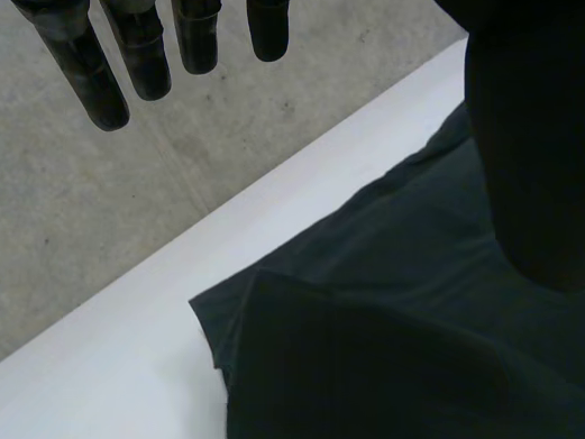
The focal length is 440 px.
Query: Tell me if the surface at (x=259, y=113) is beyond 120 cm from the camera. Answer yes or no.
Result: No.
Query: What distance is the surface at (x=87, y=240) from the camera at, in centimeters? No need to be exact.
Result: ~61 cm.
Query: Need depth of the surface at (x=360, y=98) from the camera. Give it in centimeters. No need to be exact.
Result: ~81 cm.
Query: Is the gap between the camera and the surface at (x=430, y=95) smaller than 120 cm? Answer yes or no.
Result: Yes.
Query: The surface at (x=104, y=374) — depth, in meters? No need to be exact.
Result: ~0.38 m.
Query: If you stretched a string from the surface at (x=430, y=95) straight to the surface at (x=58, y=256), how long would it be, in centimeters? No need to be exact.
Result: ~57 cm.
